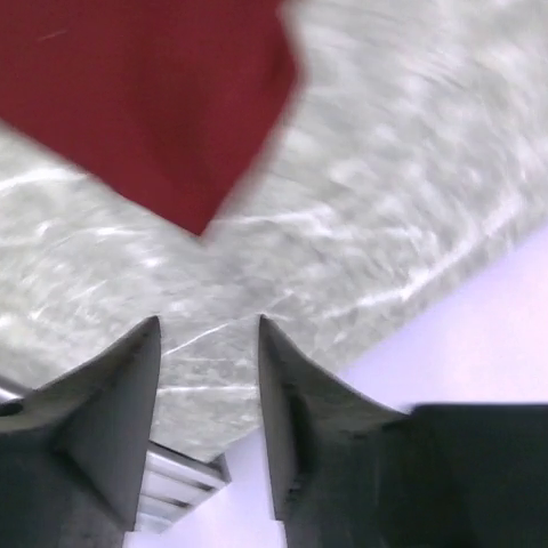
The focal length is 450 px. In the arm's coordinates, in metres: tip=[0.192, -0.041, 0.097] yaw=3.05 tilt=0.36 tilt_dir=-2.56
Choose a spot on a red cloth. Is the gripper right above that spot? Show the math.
Red cloth: pixel (160, 94)
Where the gripper would land: (162, 202)
Error right in the image ~ 0.003 m
Error up in the image ~ 0.051 m
Image right, in the arm's axes = (cos(yaw), sin(yaw)) = (cos(3.05), sin(3.05)) = (-0.996, 0.091)
Image up, in the arm's axes = (-sin(yaw), cos(yaw)) = (-0.091, -0.996)
Move = error right * image right + error up * image up = 0.003 * (-0.996, 0.091) + 0.051 * (-0.091, -0.996) = (-0.008, -0.051) m
Goal = tip + move = (0.192, -0.041) + (-0.008, -0.051) = (0.184, -0.092) m
Length of the move = sqrt((-0.008)**2 + (-0.051)**2) = 0.052 m
Lined up (within 0.02 m)? 0.052 >= 0.02, so no
